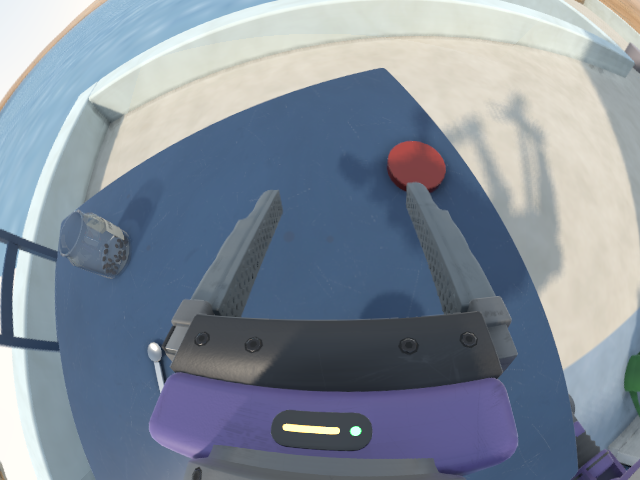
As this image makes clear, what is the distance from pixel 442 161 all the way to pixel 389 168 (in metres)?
0.067

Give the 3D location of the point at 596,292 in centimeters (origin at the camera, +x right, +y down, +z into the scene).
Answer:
(142.3, 27.0, 79.1)

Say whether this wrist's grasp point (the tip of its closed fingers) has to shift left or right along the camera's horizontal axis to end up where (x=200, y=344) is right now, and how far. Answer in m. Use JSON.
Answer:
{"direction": "left", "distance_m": 0.046}

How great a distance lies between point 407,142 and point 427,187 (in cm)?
6.6

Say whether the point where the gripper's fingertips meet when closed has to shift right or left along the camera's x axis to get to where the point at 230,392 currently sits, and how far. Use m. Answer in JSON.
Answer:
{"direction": "left", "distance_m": 0.034}

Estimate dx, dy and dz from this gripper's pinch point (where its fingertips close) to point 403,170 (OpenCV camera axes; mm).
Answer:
(79, -51, 113)

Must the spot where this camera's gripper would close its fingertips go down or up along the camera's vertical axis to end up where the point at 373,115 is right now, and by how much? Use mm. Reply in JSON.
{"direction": "up", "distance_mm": 144}

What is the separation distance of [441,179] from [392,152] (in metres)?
0.065

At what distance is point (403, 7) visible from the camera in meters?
1.319

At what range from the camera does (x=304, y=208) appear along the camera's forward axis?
291 millimetres

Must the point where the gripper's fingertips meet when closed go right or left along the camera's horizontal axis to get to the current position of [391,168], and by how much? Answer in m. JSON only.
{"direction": "right", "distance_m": 0.066}

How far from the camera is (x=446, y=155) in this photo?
29.4 cm

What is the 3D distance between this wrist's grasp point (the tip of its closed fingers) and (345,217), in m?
0.117

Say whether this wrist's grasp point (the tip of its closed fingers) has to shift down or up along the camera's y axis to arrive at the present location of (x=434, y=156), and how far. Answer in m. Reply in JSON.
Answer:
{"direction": "up", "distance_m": 0.072}

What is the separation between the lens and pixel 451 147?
0.977ft

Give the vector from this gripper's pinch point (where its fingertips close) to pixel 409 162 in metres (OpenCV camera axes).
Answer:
(0.088, -0.062, 0.116)

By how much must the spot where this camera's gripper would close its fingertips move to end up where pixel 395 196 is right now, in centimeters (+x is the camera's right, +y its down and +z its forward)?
(7.0, -2.1, 11.7)

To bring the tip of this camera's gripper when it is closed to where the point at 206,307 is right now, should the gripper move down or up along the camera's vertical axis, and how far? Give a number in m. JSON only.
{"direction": "down", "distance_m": 0.051}

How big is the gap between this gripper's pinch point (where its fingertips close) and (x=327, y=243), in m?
0.113

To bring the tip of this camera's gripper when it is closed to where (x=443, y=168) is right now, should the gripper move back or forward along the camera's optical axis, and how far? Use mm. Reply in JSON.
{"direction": "forward", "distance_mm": 108}
